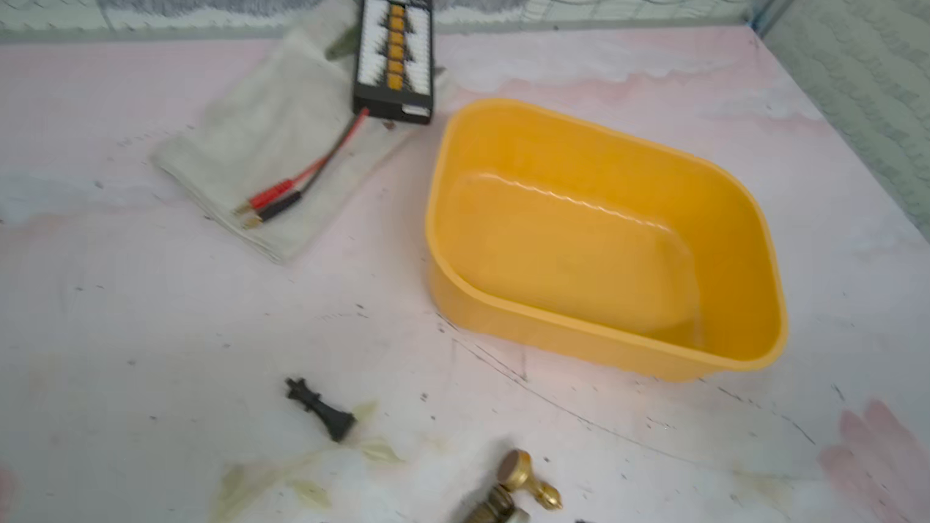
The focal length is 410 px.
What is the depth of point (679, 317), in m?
0.330
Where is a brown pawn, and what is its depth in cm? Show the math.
Pixel: (514, 474)
Opposite edges: (505, 457), (545, 508)
Size in pixels = sqrt((545 - 505)**2 + (508 - 457)**2) = 65 px
Real size ~ 3.8 cm
Distance from the camera = focal length * real size / size in pixels = 410 * 3.8 / 65 = 24.0 cm
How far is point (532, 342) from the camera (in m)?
0.278
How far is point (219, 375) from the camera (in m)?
0.249
